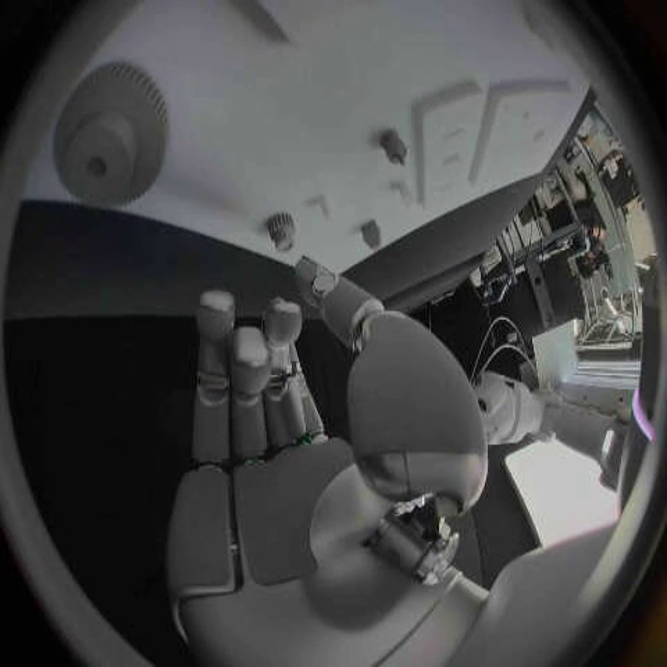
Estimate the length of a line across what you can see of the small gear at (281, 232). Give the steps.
Physical span ~ 2.1 cm
Opposite edges: (270, 238), (295, 226)
Apparent span = sqrt((295 - 270)**2 + (238 - 226)**2) = 28 px
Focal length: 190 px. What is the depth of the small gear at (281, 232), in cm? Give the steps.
Depth = focal length * physical span / apparent span = 190 * 2.1 / 28 = 14.2 cm
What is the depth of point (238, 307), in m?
0.269
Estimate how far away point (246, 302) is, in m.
0.267
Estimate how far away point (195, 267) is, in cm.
14.7
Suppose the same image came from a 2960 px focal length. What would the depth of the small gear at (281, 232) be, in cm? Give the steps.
Depth = focal length * physical span / apparent span = 2960 * 2.1 / 28 = 222.0 cm
